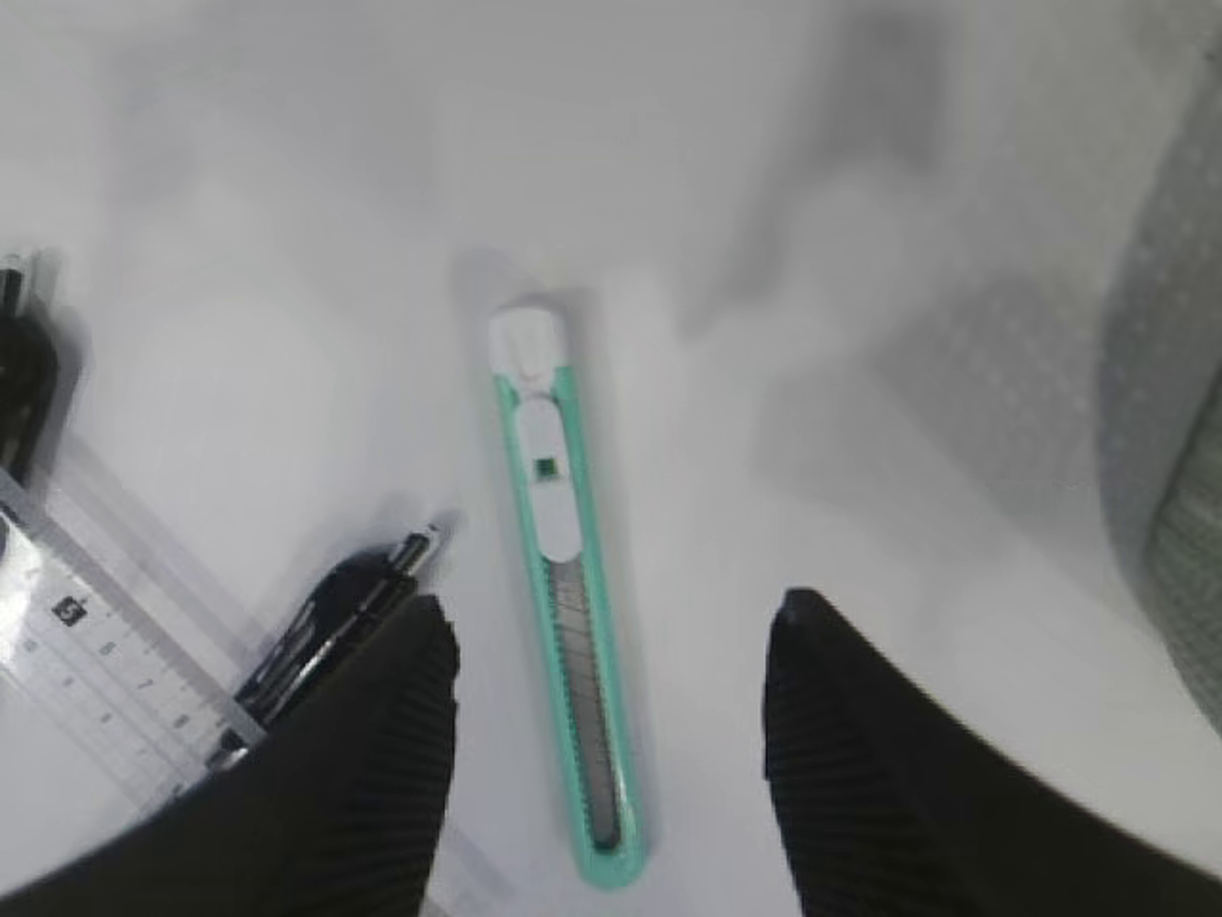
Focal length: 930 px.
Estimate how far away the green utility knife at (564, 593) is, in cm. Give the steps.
Physical size ≈ 1.5 cm
Edges: (533, 599), (605, 587)
Apparent size = √((605 − 533)² + (599 − 587)²) = 73 px
Depth = focal length × physical size ÷ apparent size = 930 × 1.5 ÷ 73 = 19.1 cm
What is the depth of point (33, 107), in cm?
17.4
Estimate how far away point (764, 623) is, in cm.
20.2
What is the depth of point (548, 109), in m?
0.179
